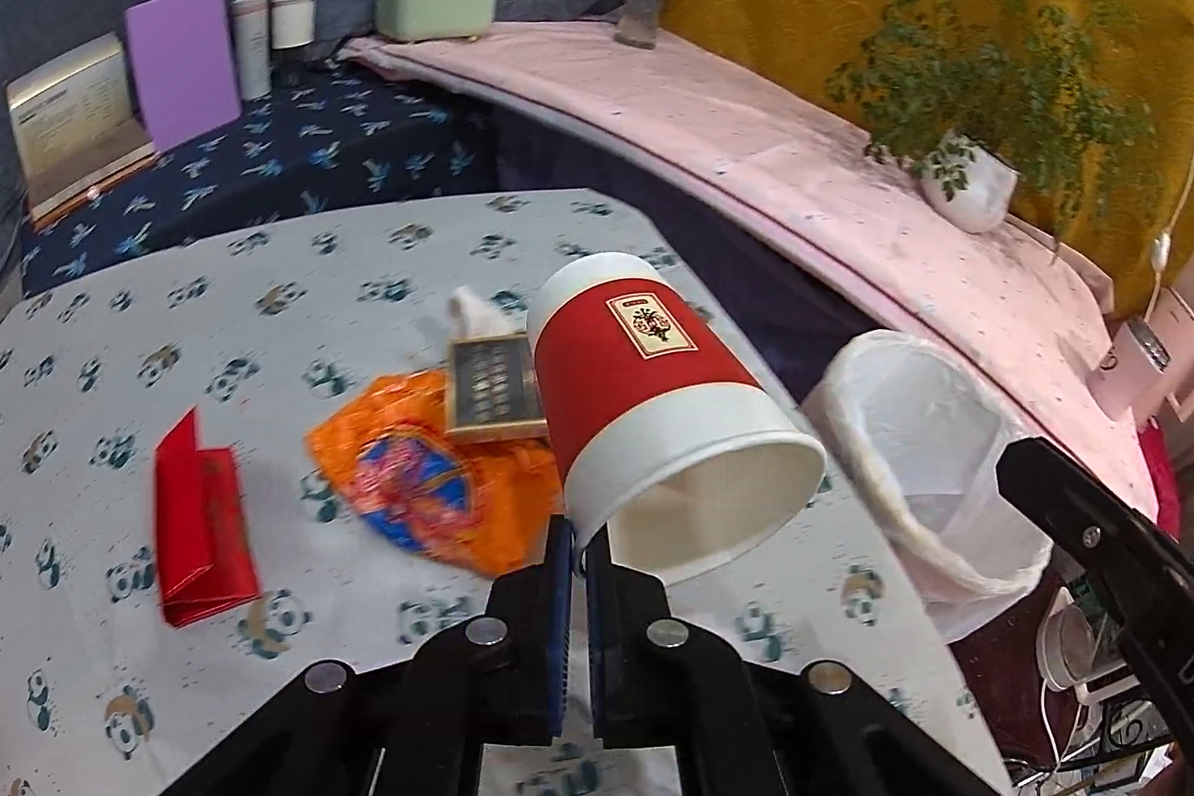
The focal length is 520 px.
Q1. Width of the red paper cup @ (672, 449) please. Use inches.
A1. ~2.1 inches

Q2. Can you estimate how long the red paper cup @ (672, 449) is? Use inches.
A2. ~3.8 inches

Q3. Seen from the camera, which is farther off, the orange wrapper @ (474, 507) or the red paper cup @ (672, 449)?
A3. The orange wrapper

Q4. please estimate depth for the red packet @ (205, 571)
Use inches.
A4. ~7.1 inches

